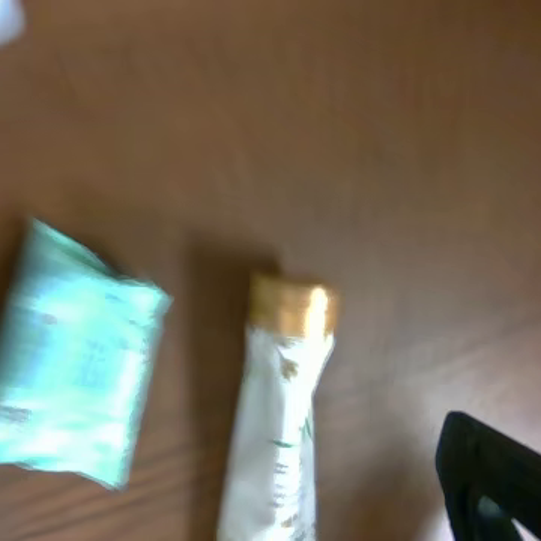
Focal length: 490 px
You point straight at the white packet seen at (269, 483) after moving 1.5 inches right and 5.8 inches down.
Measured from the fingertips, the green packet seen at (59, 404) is 6.7 inches away.
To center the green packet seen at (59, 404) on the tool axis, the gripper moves 2.8 inches left and 3.8 inches down.
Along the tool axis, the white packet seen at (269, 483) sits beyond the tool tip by 4.6 inches.
